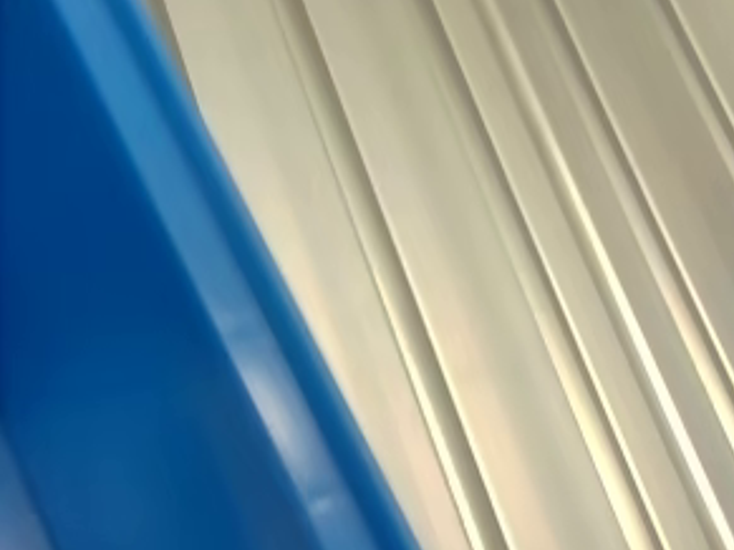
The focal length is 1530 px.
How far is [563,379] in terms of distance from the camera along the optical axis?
390mm

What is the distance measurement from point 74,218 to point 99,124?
0.026 metres

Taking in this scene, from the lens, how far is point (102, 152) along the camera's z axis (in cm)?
24.4

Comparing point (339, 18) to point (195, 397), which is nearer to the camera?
point (195, 397)

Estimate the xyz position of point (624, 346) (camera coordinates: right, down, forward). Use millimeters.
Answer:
(67, 19, 402)

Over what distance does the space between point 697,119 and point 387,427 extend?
152 millimetres

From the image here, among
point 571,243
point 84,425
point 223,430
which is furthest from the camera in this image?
point 571,243

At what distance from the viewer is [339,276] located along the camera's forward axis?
383mm

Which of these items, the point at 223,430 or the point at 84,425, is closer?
the point at 223,430

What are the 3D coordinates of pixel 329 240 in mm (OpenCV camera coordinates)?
(-10, -9, 388)

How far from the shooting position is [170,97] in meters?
0.240

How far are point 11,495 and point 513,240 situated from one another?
0.500 ft

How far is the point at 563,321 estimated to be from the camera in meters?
0.400

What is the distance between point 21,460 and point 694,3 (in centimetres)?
26.5

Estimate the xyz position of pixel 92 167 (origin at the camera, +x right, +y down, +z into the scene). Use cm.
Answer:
(-4.5, -1.8, 25.0)

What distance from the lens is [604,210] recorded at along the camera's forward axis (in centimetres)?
42.5

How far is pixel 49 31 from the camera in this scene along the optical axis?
0.250 metres

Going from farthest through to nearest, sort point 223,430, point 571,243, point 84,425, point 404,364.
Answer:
1. point 571,243
2. point 404,364
3. point 84,425
4. point 223,430

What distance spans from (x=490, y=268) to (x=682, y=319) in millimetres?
55

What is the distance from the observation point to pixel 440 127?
0.420 m

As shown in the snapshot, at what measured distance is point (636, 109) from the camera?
449 mm

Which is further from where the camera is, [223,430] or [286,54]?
[286,54]
